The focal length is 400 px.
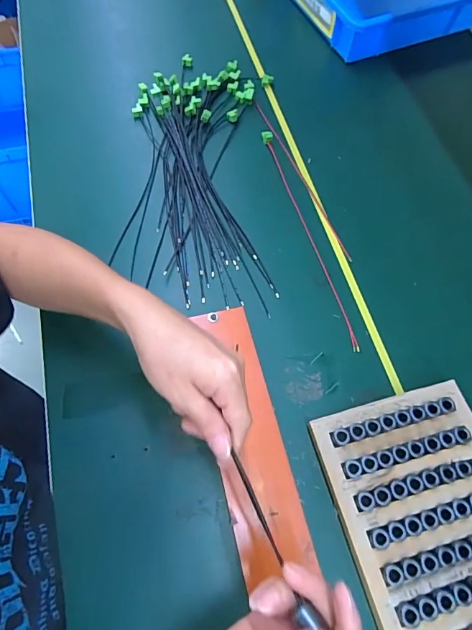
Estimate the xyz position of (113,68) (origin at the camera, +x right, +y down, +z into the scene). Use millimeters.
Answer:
(-200, -397, 642)

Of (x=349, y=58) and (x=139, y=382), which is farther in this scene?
(x=349, y=58)

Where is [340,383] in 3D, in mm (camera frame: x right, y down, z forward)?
(122, 81, 473)

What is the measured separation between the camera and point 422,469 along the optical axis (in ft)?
1.34

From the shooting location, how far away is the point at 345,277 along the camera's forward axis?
53.0cm

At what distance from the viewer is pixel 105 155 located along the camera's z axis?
625 millimetres

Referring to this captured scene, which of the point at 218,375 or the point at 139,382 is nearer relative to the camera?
the point at 218,375

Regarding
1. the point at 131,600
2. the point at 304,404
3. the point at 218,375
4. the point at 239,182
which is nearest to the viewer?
the point at 218,375

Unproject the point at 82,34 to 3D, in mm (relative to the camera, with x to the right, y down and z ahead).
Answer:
(-265, -481, 681)

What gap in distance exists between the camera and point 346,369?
48.0 cm

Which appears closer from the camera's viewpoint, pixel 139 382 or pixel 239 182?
pixel 139 382

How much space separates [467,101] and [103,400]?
769 millimetres

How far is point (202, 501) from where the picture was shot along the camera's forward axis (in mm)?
407

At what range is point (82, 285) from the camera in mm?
354

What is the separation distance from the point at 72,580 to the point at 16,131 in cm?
120.4

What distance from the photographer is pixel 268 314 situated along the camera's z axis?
50.4cm

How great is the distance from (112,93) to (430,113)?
53.4cm

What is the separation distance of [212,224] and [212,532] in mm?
376

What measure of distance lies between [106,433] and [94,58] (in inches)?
23.73

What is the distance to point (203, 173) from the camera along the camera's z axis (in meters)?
0.58

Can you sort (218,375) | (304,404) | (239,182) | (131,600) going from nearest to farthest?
(218,375), (131,600), (304,404), (239,182)

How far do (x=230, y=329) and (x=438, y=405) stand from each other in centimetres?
24.0

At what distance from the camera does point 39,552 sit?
34.8 cm
